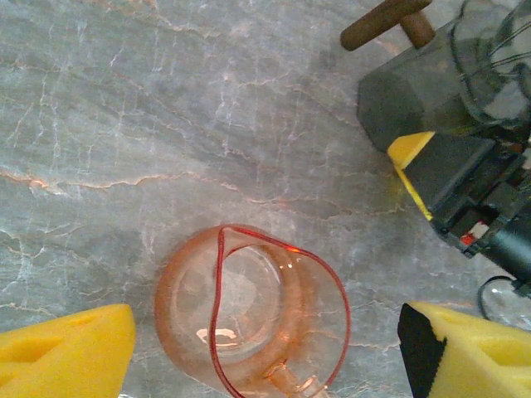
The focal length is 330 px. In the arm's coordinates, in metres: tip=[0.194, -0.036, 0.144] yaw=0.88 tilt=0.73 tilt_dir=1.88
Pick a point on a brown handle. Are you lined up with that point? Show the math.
Brown handle: pixel (375, 24)
Spot straight below the gripper: (177, 279)
Offset right in the picture ≈ 0.136 m
Offset up in the picture ≈ 0.190 m
Picture right, in the arm's axes = (cos(yaw), sin(yaw)) = (cos(0.88), sin(0.88)) = (0.637, 0.771)
Picture up, in the arm's axes = (-sin(yaw), cos(yaw)) = (-0.771, 0.637)
Move = offset right * picture right + offset up * picture up = 0.136 * (0.637, 0.771) + 0.190 * (-0.771, 0.637) = (-0.060, 0.226) m
Target = tip + move = (0.194, -0.036) + (-0.060, 0.226) = (0.134, 0.190) m
Distance to move = sqrt((-0.060)^2 + 0.226^2) = 0.234 m
Lined up (within 0.02 m)? 0.234 >= 0.02, so no
